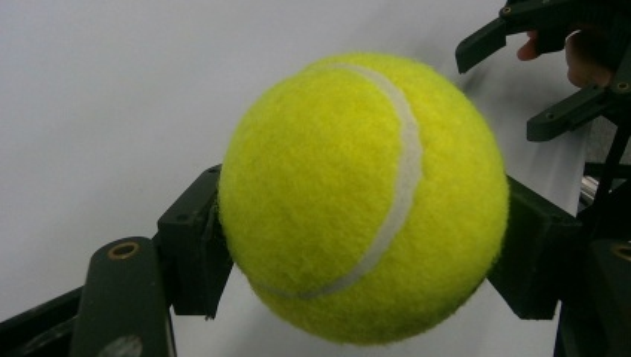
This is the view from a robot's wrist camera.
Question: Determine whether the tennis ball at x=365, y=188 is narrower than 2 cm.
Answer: no

